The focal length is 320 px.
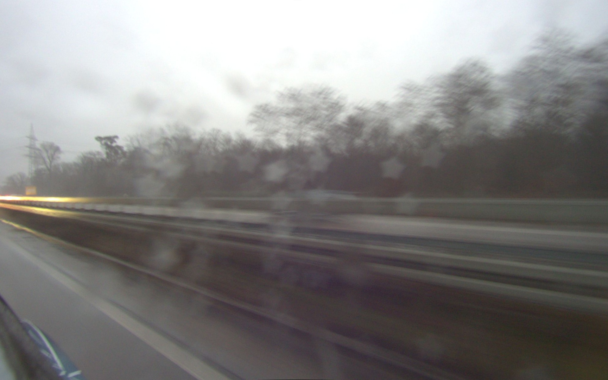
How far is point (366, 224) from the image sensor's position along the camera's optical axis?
397 cm

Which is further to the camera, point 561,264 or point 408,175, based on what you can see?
point 408,175

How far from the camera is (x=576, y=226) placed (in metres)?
2.63

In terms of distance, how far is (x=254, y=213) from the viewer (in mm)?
5194

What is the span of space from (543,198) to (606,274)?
0.69 m

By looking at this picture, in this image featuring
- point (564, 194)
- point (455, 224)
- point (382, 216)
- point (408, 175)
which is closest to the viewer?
point (564, 194)

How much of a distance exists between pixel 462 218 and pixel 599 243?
1.03 metres

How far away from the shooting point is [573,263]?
2.55 m

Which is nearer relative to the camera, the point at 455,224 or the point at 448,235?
the point at 455,224

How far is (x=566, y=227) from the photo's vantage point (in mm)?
2689

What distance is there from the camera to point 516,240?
307cm

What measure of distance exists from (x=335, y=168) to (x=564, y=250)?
241 cm

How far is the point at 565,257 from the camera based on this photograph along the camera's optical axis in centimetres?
281

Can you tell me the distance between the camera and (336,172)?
13.5 ft

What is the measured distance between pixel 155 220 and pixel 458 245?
6994mm

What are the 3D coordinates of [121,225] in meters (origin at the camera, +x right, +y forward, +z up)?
(-4.82, 8.54, -0.97)

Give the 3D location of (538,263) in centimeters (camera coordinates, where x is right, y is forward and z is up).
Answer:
(194, 256, -59)

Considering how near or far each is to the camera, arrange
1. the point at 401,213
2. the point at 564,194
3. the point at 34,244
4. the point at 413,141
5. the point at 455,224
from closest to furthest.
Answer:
the point at 564,194, the point at 455,224, the point at 401,213, the point at 34,244, the point at 413,141

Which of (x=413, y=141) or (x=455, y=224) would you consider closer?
(x=455, y=224)

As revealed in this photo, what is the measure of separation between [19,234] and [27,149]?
37.4 feet

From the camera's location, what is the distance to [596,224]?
259 cm

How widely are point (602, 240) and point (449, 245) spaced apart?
1.38m

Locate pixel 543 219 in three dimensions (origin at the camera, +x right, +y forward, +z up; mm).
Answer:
(2047, 2652, -249)
